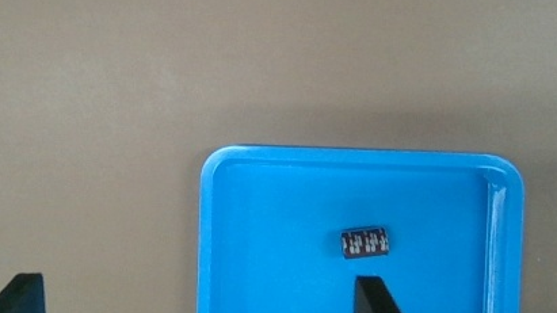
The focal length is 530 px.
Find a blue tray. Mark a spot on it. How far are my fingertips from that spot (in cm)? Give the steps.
Where the fingertips would meet: at (198, 306), depth ≈ 16.4 cm
Blue tray: at (277, 203), depth ≈ 58.4 cm
Ahead = object depth - fingertip depth = 58.4 - 16.4 = 42.0 cm
Right of the fingertips ≈ 6.1 cm
Down from the fingertips ≈ 4.5 cm
Total distance = sqrt(ahead^2 + right^2 + down^2) = sqrt(42.0^2 + 6.1^2 + 4.5^2) = 42.7 cm
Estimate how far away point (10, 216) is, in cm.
61.7
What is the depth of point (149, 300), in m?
0.602
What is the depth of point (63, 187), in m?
0.610
